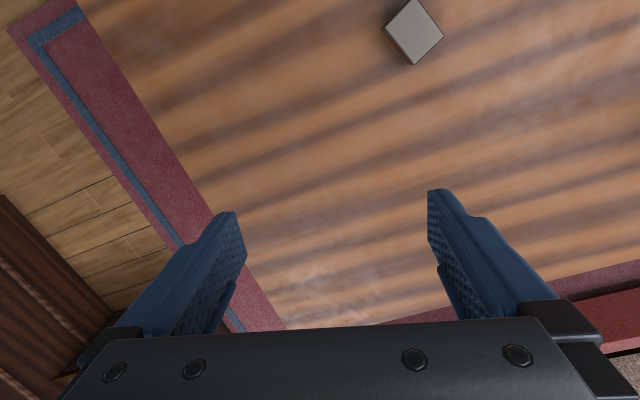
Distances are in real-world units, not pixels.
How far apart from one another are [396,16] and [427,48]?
0.130 feet

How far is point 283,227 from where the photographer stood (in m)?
0.398

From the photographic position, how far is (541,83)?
0.304 metres

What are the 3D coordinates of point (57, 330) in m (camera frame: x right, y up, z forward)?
(-1.179, -0.586, 1.345)

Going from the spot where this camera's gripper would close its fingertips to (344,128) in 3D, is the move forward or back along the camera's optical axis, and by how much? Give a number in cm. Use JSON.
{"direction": "forward", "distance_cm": 18.4}

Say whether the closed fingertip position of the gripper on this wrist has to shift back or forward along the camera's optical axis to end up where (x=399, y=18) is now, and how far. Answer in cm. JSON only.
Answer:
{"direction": "forward", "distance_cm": 11.1}

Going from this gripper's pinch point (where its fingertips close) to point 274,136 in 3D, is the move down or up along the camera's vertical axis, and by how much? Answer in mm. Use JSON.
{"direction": "up", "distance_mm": 86}

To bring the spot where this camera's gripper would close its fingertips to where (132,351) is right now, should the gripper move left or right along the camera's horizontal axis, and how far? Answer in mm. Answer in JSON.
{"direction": "left", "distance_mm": 47}

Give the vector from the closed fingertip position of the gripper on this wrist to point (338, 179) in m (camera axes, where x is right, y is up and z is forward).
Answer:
(0.017, 0.038, 0.210)

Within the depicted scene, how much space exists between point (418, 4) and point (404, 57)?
4.4 centimetres

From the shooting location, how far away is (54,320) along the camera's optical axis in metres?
1.347

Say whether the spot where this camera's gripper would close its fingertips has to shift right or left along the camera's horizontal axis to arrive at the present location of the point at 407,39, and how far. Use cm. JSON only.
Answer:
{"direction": "right", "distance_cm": 7.3}

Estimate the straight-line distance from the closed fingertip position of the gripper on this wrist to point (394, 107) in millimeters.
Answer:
218

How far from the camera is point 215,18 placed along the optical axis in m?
0.298

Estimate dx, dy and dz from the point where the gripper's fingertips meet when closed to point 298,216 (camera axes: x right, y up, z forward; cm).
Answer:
(-3.4, -0.9, 23.6)

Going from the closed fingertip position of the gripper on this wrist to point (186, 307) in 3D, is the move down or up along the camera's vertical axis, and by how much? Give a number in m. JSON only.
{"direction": "down", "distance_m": 0.024}

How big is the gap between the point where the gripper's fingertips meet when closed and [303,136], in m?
0.210

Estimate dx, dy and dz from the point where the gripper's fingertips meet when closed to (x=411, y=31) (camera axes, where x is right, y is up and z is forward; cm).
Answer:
(7.6, 16.3, 11.5)

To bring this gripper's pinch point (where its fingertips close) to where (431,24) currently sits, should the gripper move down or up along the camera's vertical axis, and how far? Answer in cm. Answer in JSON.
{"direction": "up", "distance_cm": 16.8}

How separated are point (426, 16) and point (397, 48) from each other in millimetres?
34
